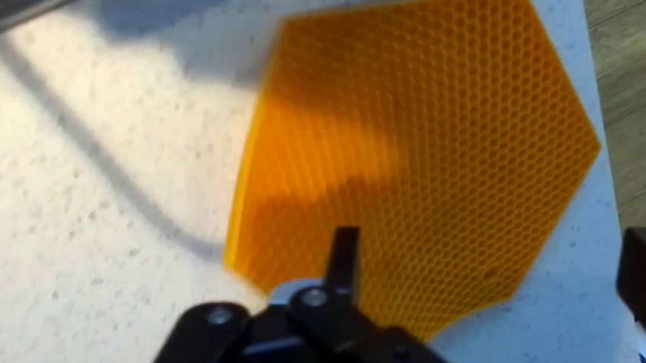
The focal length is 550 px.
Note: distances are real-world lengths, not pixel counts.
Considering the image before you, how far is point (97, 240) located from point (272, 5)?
0.391 feet

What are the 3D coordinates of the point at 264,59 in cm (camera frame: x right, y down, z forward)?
(-2.2, -4.7, 21.8)

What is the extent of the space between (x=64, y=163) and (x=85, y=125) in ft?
0.058

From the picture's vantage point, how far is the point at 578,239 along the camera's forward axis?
0.295 m

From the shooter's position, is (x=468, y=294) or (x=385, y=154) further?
(x=468, y=294)

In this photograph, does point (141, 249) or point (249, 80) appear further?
point (141, 249)

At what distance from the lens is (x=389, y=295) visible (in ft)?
0.907

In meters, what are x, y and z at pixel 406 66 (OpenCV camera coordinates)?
(0.035, -0.048, 0.229)

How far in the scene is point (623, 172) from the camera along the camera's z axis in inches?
56.86

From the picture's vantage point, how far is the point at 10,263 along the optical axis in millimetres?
235

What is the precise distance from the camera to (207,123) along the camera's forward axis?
0.225m

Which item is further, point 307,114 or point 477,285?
point 477,285

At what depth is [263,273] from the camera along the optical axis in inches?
10.07

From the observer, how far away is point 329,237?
25.7 centimetres

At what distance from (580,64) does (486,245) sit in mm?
100

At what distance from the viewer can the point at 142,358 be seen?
26.9 centimetres

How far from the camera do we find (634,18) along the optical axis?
1.253m

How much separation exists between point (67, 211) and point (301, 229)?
93 mm

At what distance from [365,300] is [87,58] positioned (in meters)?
0.162

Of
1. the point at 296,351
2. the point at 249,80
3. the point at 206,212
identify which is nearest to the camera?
the point at 296,351

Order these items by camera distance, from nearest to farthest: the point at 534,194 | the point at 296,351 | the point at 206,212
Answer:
the point at 296,351 → the point at 206,212 → the point at 534,194

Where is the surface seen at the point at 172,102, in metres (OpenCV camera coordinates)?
(-0.057, -0.030, 0.219)

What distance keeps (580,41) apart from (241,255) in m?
0.181
